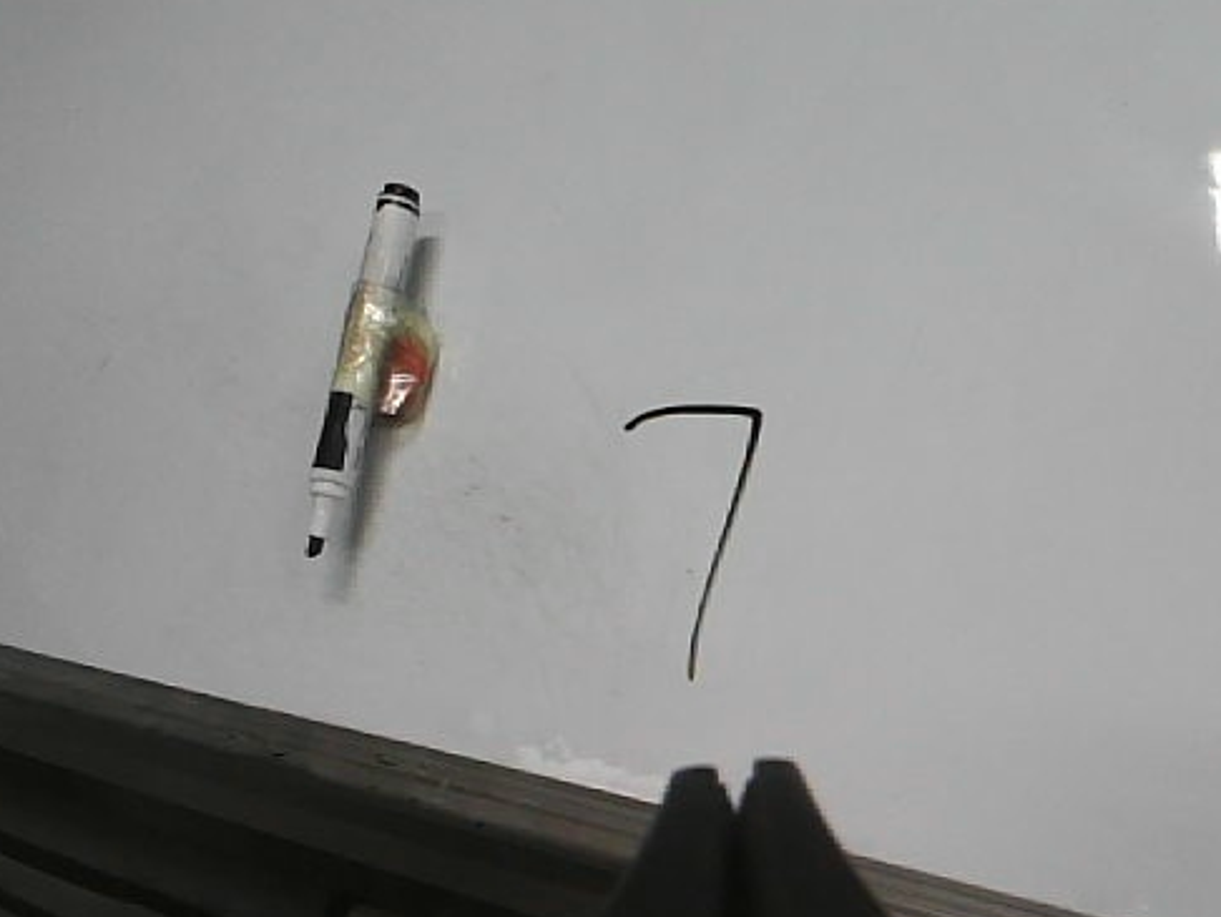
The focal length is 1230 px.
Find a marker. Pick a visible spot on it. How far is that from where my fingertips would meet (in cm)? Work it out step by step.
Where the fingertips would meet: at (743, 855), depth ≈ 11.7 cm
Marker: at (355, 390), depth ≈ 42.7 cm
Ahead = object depth - fingertip depth = 42.7 - 11.7 = 31.0 cm
Right of the fingertips ≈ -13.2 cm
Down from the fingertips ≈ -7.7 cm
Straight-line distance = √(ahead² + right² + down²) = √(31.0² + (-13.2)² + (-7.7)²) = 34.6 cm
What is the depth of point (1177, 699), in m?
0.292
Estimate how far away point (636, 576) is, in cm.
37.7
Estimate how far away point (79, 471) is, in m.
0.523
